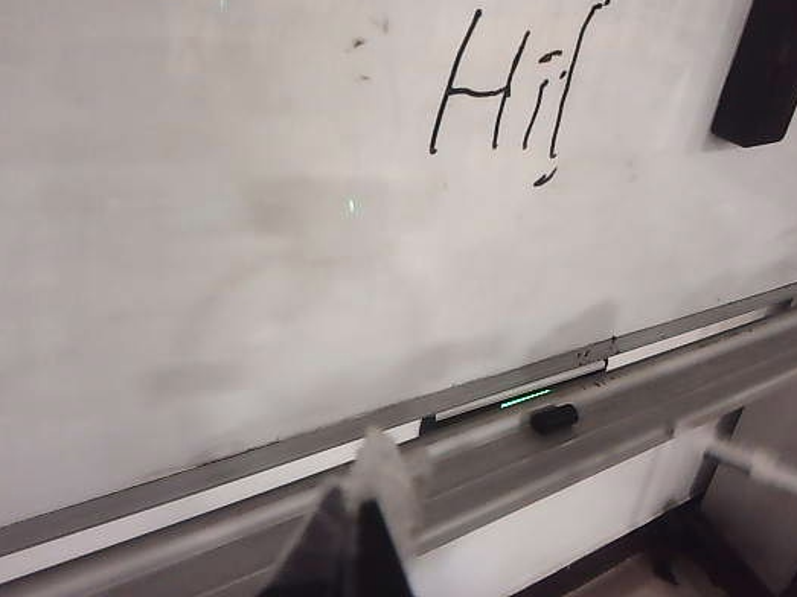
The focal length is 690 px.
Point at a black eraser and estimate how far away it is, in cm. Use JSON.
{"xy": [782, 44], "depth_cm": 44.4}
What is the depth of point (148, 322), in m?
0.312
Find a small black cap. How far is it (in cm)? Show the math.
Position in the image: (553, 419)
Opposite edges: (527, 423), (577, 418)
Size in the image = sqrt((577 - 527)**2 + (423 - 418)**2) = 50 px
Physical size ~ 3.8 cm
Depth = focal length * physical size / size in the image = 690 * 3.8 / 50 = 52.4 cm
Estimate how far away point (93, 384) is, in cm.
31.2
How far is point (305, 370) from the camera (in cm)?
38.2
